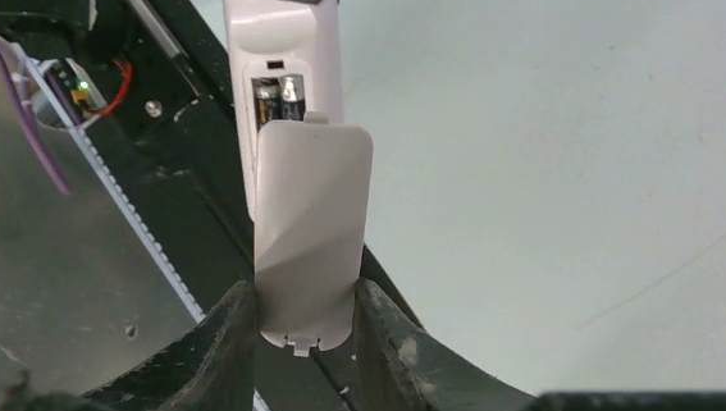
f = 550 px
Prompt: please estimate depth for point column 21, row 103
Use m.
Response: About 0.489 metres

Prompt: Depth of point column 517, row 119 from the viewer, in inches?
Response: About 17.4 inches

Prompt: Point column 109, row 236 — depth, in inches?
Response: About 19.0 inches

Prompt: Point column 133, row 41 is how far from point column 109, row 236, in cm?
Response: About 17.7 centimetres

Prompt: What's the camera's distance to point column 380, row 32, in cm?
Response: About 45.7 centimetres

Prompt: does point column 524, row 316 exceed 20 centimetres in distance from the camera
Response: Yes

